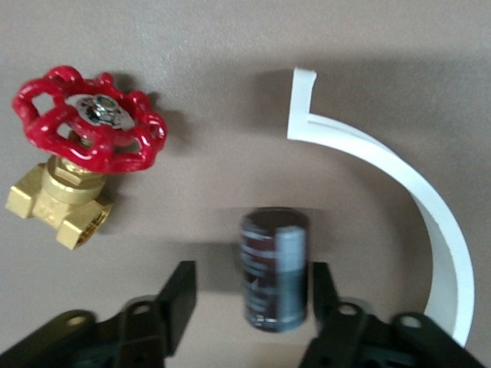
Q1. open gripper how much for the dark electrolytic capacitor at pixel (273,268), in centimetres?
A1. 2.8 cm.

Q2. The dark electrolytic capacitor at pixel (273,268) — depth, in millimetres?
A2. 137 mm.

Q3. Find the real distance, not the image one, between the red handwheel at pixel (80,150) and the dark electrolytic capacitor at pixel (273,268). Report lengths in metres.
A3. 0.083 m.

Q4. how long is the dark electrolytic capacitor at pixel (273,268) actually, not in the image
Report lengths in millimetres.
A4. 53 mm.

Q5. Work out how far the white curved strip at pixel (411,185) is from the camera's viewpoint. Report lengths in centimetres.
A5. 12.9 cm.

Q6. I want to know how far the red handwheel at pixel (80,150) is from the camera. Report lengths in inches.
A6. 4.3 in.

